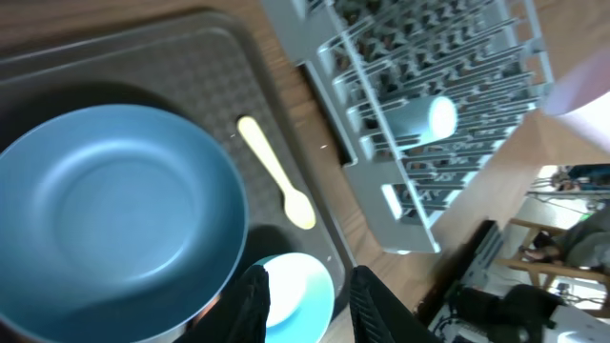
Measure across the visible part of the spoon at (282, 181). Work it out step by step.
Actual size ≈ 16.3 cm
Edges: (246, 116), (309, 228)
Size in pixels = sqrt((309 - 246)^2 + (228 - 116)^2) = 129 px
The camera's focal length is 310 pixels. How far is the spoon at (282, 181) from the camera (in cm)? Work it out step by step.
Distance = focal length * actual size / size in pixels = 310 * 16.3 / 129 = 39.2 cm
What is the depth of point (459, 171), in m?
0.523
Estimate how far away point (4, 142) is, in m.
0.258
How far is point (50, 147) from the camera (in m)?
0.255
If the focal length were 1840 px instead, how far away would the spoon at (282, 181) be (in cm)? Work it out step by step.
Distance = focal length * actual size / size in pixels = 1840 * 16.3 / 129 = 232.5 cm
